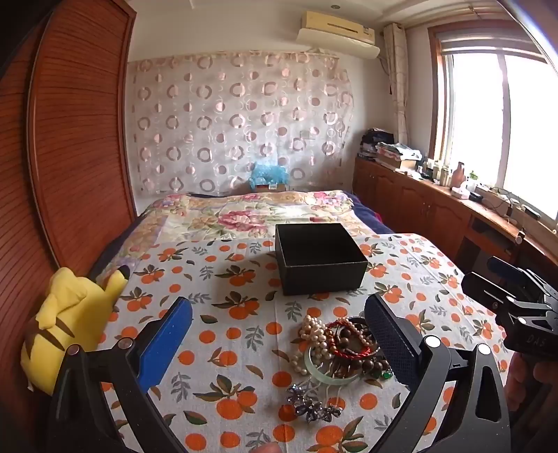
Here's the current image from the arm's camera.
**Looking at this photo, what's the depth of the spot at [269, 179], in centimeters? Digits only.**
206.4

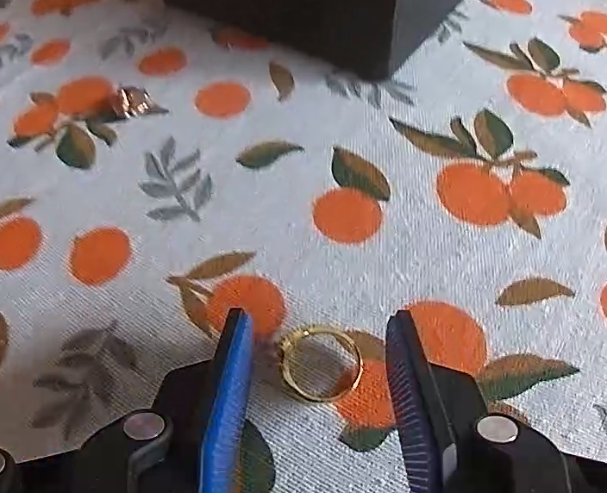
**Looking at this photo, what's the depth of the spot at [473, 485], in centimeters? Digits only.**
7.2

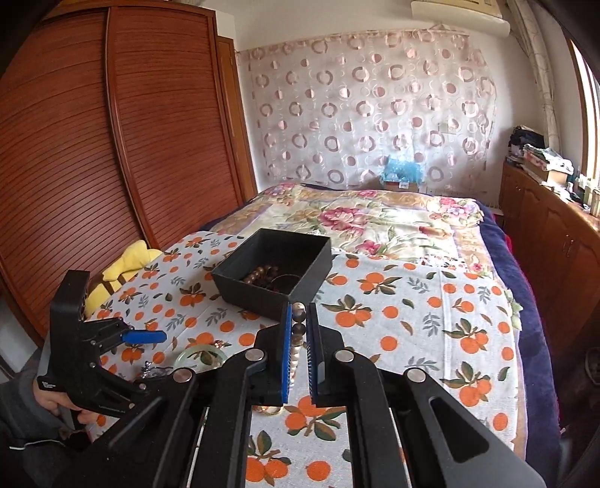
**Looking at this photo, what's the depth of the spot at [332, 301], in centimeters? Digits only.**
30.4

